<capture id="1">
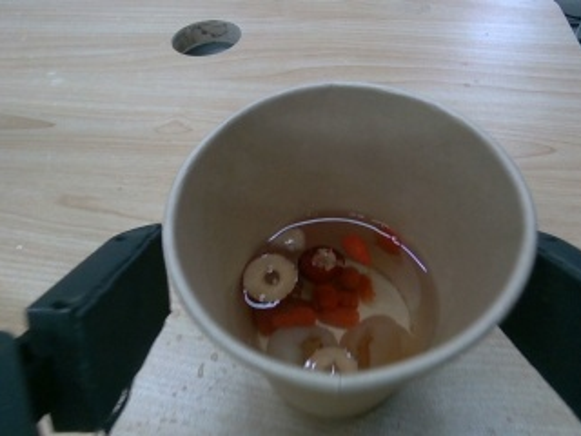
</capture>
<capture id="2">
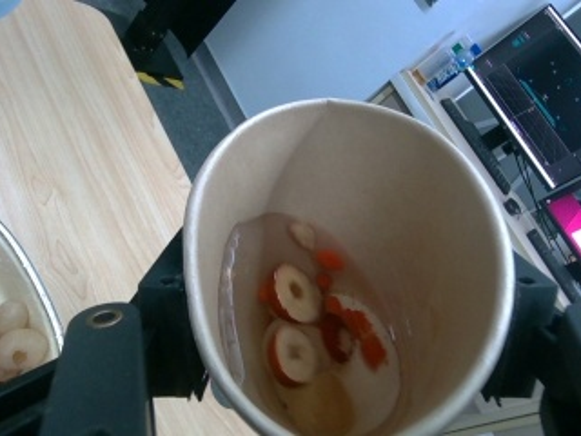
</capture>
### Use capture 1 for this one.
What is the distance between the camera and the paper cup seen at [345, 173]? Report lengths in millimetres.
I'd estimate 119mm.

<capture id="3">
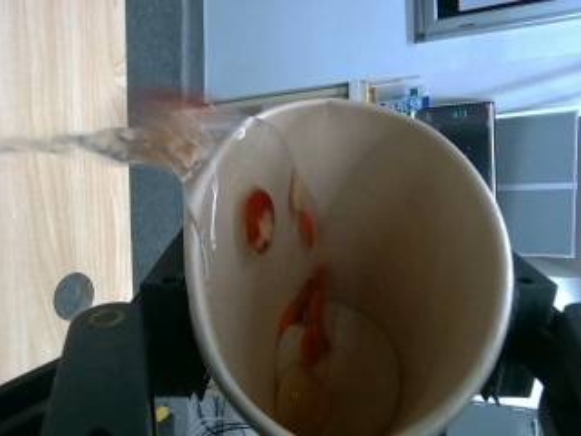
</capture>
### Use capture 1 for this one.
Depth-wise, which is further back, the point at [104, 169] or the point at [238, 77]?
That's the point at [238, 77].

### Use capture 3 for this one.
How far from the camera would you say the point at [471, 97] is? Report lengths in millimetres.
The point at [471, 97] sits about 1561mm away.

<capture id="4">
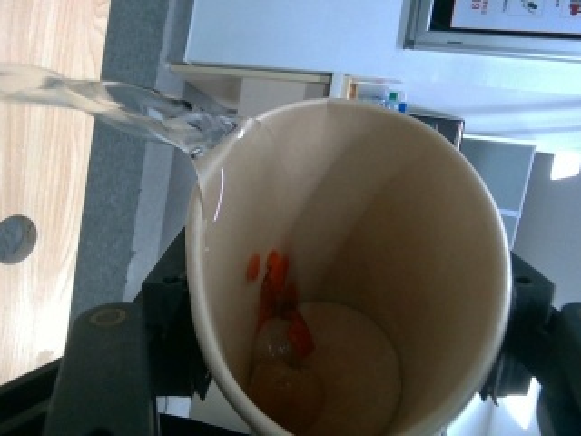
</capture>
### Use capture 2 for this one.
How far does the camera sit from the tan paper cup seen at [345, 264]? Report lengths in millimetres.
The tan paper cup seen at [345, 264] sits about 127mm away.

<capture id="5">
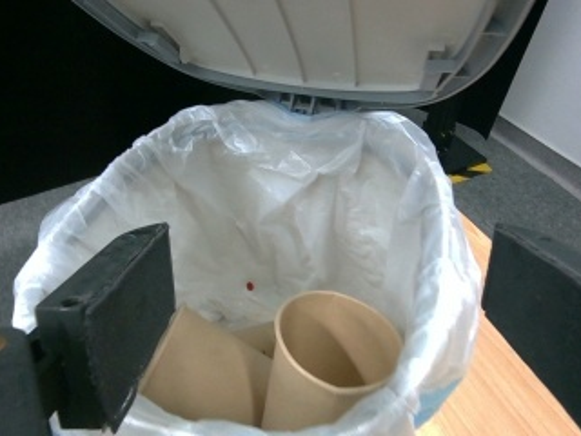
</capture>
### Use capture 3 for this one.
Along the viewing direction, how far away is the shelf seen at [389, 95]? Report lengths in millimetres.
The shelf seen at [389, 95] sits about 1444mm away.

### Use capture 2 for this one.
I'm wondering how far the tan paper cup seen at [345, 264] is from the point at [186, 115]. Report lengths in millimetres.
It's about 1583mm.

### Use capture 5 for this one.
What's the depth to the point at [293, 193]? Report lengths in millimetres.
Roughly 280mm.

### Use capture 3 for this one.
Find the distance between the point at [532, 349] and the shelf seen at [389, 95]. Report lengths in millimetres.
~1485mm

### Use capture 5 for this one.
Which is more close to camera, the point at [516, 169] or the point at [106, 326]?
It's the point at [106, 326].

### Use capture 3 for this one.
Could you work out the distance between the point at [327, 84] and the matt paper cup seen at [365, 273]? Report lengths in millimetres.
Close to 1396mm.

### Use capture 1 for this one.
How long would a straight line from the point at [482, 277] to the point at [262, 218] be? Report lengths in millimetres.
They're about 64mm apart.

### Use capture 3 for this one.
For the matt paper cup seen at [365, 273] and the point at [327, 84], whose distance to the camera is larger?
the point at [327, 84]

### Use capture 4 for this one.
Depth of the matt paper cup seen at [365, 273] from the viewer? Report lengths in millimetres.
Approximately 145mm.

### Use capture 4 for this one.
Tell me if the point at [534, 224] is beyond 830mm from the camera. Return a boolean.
true

